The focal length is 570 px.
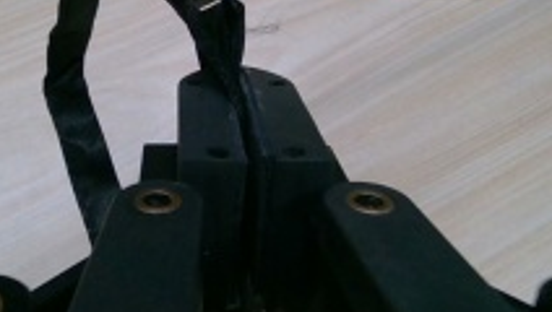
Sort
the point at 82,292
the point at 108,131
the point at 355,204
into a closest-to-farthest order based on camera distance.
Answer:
the point at 82,292
the point at 355,204
the point at 108,131

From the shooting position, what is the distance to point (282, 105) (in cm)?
10.1

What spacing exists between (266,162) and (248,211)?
0.010 metres

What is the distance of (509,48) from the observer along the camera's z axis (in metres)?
0.310

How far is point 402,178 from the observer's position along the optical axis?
271mm

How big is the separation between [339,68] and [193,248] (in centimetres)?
23.1

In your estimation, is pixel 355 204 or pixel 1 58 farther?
pixel 1 58

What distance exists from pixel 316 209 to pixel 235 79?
0.033 meters

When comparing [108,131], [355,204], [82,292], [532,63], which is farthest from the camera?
[532,63]

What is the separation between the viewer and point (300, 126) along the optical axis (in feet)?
0.311

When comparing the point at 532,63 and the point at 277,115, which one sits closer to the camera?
the point at 277,115

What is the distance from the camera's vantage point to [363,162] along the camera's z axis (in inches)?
10.68

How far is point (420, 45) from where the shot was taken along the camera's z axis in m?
0.302

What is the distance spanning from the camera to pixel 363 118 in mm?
280

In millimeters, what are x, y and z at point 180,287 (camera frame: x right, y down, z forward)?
(-11, 14, 62)

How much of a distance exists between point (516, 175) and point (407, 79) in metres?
0.067

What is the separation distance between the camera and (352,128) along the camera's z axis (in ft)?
0.910

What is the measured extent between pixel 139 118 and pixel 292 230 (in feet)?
0.619

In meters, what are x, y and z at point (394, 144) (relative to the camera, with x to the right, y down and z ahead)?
(0.054, -0.006, 0.277)

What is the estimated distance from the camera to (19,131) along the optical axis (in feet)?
0.820

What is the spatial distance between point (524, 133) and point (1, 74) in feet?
0.839

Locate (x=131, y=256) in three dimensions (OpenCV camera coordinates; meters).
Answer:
(-0.017, 0.012, 0.066)

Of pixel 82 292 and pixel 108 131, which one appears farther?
pixel 108 131
